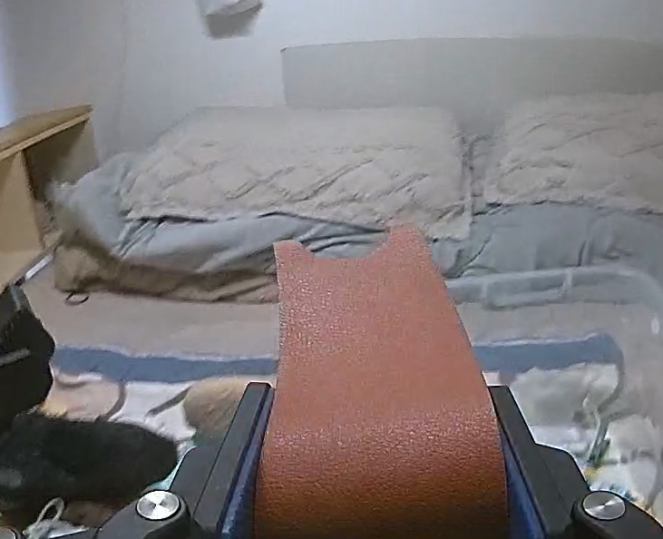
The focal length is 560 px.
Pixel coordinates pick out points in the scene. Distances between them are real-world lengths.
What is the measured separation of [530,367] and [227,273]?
1.860 feet

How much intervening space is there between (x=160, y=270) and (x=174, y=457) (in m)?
0.517

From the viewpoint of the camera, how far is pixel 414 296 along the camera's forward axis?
0.438 feet

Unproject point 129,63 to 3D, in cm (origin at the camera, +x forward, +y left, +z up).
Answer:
(134.5, 54.4, 53.8)

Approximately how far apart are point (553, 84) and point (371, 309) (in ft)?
4.302

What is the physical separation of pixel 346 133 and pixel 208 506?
3.430 feet

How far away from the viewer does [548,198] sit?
3.094 feet

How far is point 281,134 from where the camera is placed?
1111 mm

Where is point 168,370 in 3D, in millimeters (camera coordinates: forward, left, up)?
(814, 248, -152)

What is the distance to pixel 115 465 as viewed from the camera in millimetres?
541

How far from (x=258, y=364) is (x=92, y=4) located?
3.613 ft

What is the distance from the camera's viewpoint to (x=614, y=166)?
3.048 feet

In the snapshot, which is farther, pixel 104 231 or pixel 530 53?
pixel 530 53

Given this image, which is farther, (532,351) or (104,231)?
(104,231)

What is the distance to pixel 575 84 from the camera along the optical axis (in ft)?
4.032

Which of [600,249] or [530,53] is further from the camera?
[530,53]

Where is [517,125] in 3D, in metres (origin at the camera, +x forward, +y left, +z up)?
(1.070, -0.375, 0.293)

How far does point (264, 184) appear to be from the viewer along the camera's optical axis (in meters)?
1.027

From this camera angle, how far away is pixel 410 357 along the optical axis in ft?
0.371

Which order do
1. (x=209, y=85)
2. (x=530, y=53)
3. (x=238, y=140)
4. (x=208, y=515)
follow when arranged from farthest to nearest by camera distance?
(x=209, y=85)
(x=530, y=53)
(x=238, y=140)
(x=208, y=515)

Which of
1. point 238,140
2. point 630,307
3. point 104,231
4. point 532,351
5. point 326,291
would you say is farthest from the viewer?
point 238,140

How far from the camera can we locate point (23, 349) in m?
0.161

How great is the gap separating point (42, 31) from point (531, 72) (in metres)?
1.319
